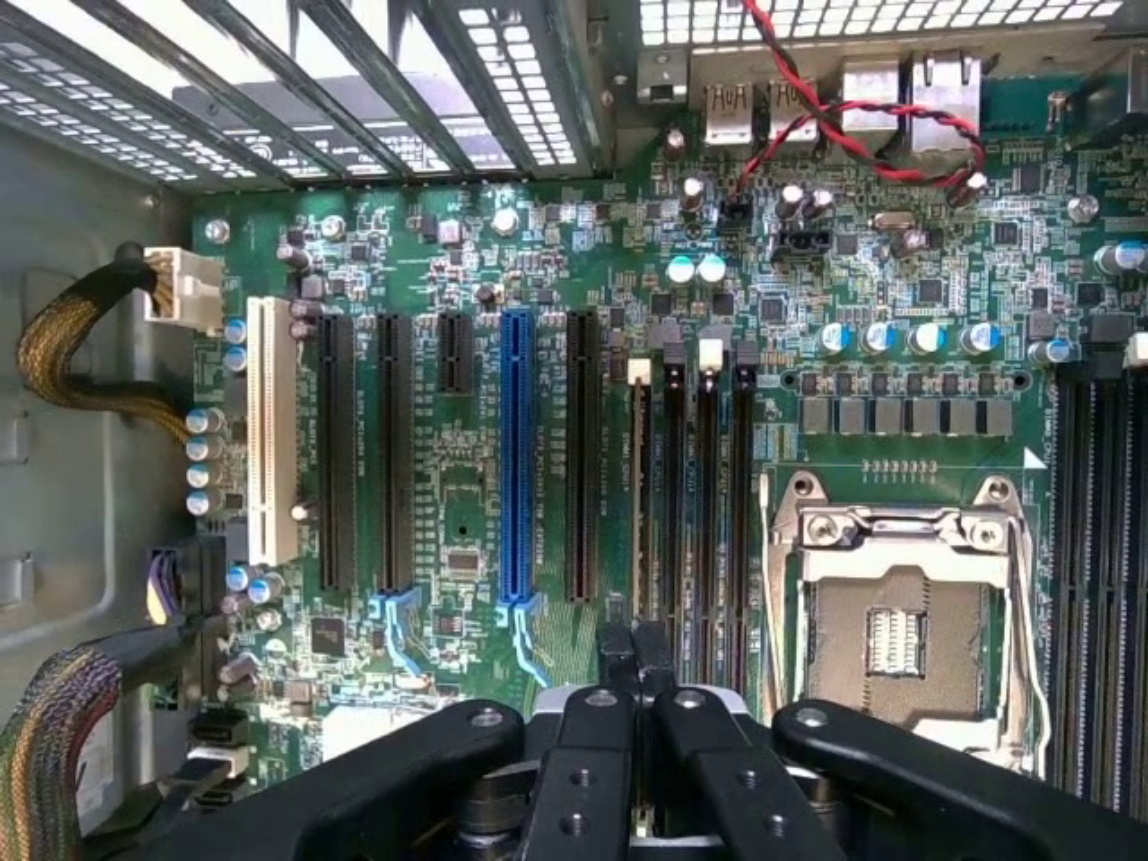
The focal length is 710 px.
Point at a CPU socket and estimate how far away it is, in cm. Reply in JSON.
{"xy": [895, 626], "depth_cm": 21.1}
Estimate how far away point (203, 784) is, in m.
0.229
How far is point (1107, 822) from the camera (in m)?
0.076
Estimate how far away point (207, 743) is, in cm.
24.0
